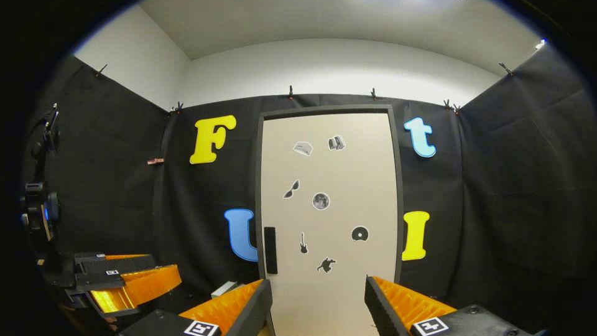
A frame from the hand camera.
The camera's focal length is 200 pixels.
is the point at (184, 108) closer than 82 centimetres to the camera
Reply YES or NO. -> NO
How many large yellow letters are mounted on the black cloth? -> Two yellow letters
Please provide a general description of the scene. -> A pale, dark-framed panel bearing several small stickers stands at the centre of a space lined with black cloth. Large yellow and blue letters are mounted on either side of the panel, and a white wall and ceiling are visible above the cloth. Gripper parts in orange and black appear along the lower part of the view.
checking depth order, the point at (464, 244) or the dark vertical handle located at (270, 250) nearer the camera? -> the dark vertical handle located at (270, 250)
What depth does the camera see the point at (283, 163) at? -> 54.5 centimetres
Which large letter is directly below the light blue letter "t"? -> The yellow letter "l"
